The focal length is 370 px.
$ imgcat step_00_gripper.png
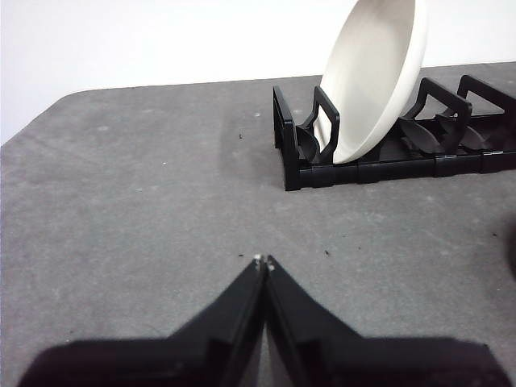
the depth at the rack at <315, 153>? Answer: It's 16.2 in away.
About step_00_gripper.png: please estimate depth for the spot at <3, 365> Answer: It's 9.3 in away.
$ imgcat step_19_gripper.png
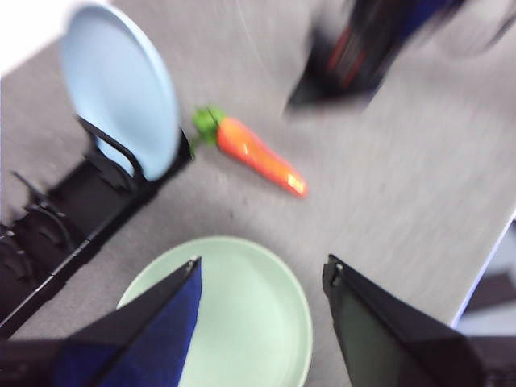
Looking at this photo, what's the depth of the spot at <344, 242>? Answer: 16.0 in, roughly.
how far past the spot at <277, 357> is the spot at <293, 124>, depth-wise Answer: Approximately 5.9 in.
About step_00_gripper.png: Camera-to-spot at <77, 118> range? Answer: 23.7 in, roughly.
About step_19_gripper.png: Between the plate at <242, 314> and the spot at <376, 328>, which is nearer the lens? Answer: The spot at <376, 328> is nearer.
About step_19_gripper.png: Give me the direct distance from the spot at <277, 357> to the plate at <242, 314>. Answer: Around 2.1 in.
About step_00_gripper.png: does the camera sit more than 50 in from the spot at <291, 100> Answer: no
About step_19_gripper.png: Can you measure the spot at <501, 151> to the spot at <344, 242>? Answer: 8.7 in or so.
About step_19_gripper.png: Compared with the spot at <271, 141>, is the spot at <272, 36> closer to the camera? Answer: no
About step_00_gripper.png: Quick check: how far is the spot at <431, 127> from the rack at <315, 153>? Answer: They're about 6.9 in apart.
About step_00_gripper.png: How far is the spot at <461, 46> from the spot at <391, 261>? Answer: Just about 25.2 in.
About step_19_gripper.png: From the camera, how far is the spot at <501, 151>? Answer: 17.2 in or so.
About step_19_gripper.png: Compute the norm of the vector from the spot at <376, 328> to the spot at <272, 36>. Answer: Around 23.4 in.
